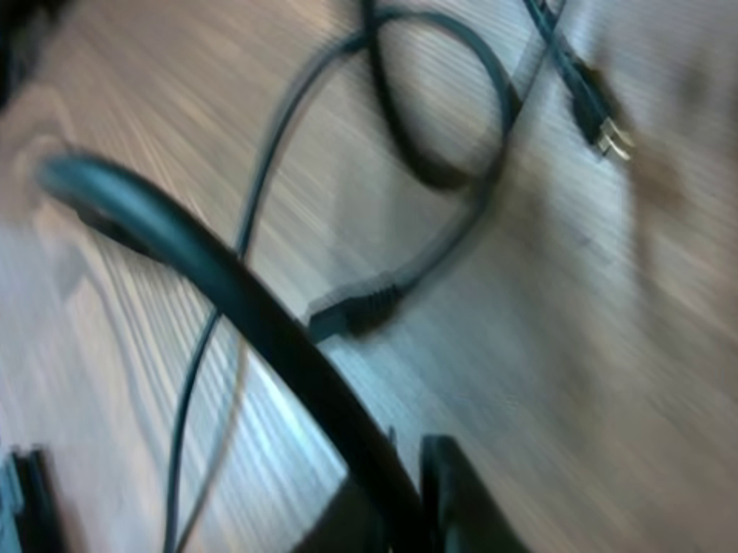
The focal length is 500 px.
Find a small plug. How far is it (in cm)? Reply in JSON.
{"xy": [355, 314], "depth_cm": 21.6}
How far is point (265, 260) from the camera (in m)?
0.26
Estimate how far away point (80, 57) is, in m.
0.45
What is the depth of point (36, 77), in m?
0.51
